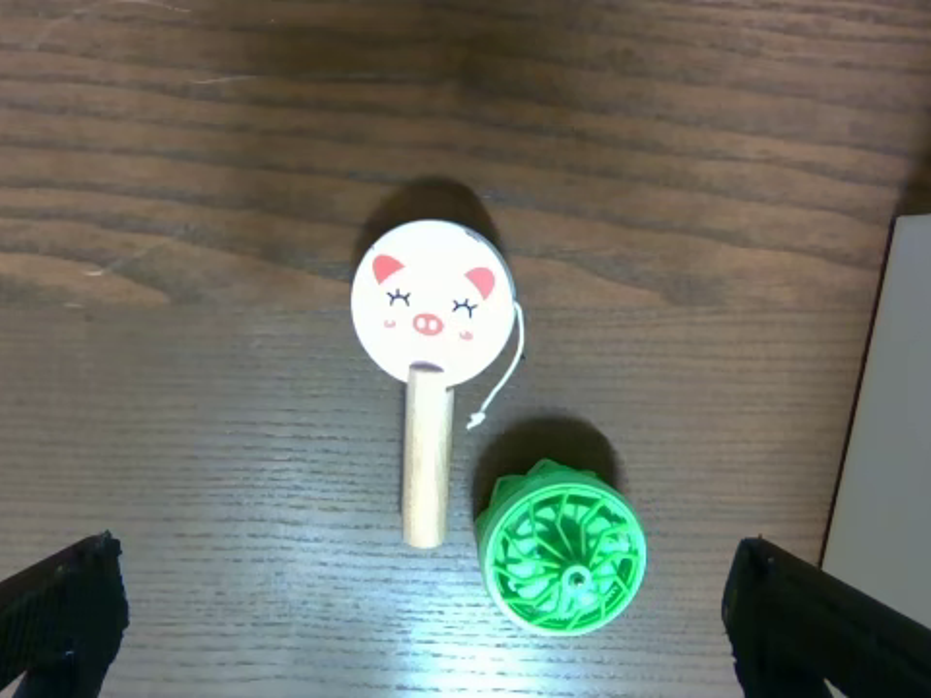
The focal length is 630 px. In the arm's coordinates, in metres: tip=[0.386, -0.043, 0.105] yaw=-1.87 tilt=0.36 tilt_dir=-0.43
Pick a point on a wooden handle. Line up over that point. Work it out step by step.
Wooden handle: pixel (431, 396)
Where the gripper would land: (396, 416)
Offset right in the image ≈ 0.010 m
Offset up in the image ≈ 0.011 m
Image right, in the arm's axes = (cos(yaw), sin(yaw)) = (cos(-1.87), sin(-1.87)) = (-0.295, -0.956)
Image up, in the arm's axes = (-sin(yaw), cos(yaw)) = (0.956, -0.295)
Move = offset right × image right + offset up × image up = 0.010 × (-0.295, -0.956) + 0.011 × (0.956, -0.295) = (0.008, -0.013) m
Goal = tip + move = (0.386, -0.043) + (0.008, -0.013) = (0.394, -0.056) m
Distance to move = √(0.008² + (-0.013)²) = 0.015 m
Lined up to begin with (within 0.02 m)? 0.015 < 0.02, so yes
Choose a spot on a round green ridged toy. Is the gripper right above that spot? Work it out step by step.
Round green ridged toy: pixel (559, 534)
Where the gripper would land: (396, 416)
Offset right in the image ≈ 0.049 m
Offset up in the image ≈ -0.031 m
Image right, in the arm's axes = (cos(yaw), sin(yaw)) = (cos(-1.87), sin(-1.87)) = (-0.295, -0.956)
Image up, in the arm's axes = (-sin(yaw), cos(yaw)) = (0.956, -0.295)
Move = offset right × image right + offset up × image up = 0.049 × (-0.295, -0.956) + (-0.031) × (0.956, -0.295) = (-0.044, -0.038) m
Goal = tip + move = (0.386, -0.043) + (-0.044, -0.038) = (0.342, -0.081) m
Distance to move = √((-0.044)² + (-0.038)²) = 0.058 m
Lined up (within 0.02 m)? 0.058 ≥ 0.02, so no
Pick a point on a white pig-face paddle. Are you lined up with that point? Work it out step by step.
White pig-face paddle: pixel (435, 309)
Where the gripper would land: (396, 416)
Offset right in the image ≈ 0.011 m
Offset up in the image ≈ 0.037 m
Image right, in the arm's axes = (cos(yaw), sin(yaw)) = (cos(-1.87), sin(-1.87)) = (-0.295, -0.956)
Image up, in the arm's axes = (-sin(yaw), cos(yaw)) = (0.956, -0.295)
Move = offset right × image right + offset up × image up = 0.011 × (-0.295, -0.956) + 0.037 × (0.956, -0.295) = (0.032, -0.021) m
Goal = tip + move = (0.386, -0.043) + (0.032, -0.021) = (0.418, -0.064) m
Distance to move = √(0.032² + (-0.021)²) = 0.038 m
Lined up (within 0.02 m)? 0.038 ≥ 0.02, so no
